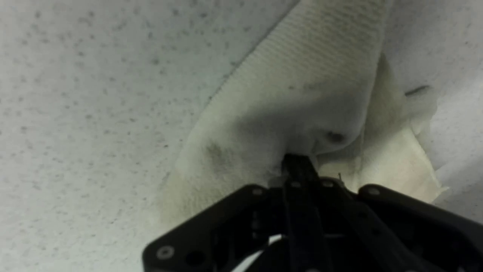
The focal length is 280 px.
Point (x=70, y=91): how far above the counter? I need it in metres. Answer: 0.000 meters
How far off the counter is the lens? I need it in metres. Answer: 0.108 meters
